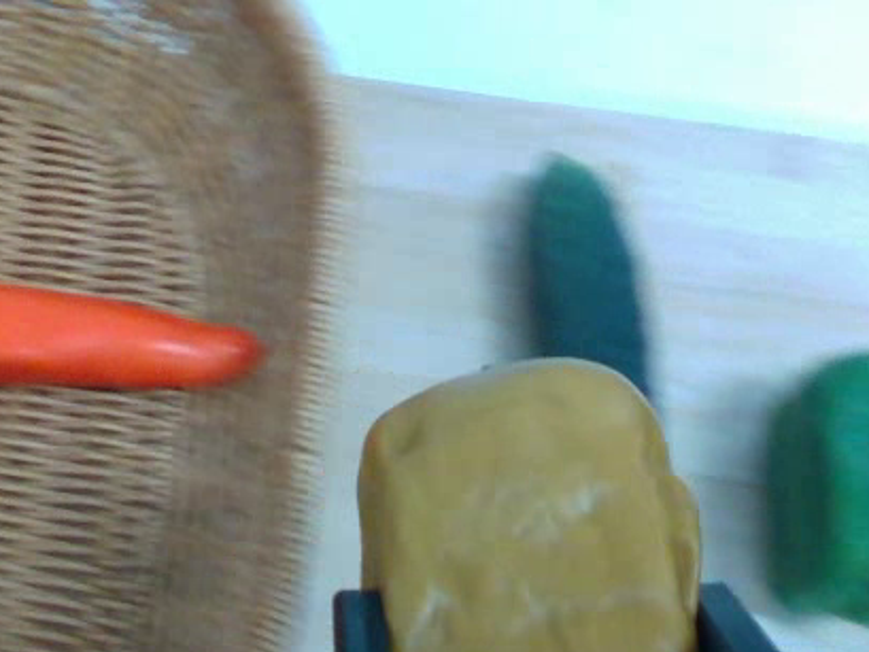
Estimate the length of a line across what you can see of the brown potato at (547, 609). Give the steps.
Actual size ≈ 4.4 cm
Edge pixels: (388, 620), (697, 600)
Size in pixels = √((697 - 388)² + (620 - 600)²) = 310 px
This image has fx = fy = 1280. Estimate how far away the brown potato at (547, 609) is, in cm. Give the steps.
Depth = focal length · actual size / size in pixels = 1280 · 4.4 / 310 = 18.2 cm
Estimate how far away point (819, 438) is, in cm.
38.5
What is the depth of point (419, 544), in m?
0.18
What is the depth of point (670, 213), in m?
0.46
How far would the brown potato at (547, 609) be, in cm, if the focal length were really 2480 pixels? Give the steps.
Depth = focal length · actual size / size in pixels = 2480 · 4.4 / 310 = 35.2 cm
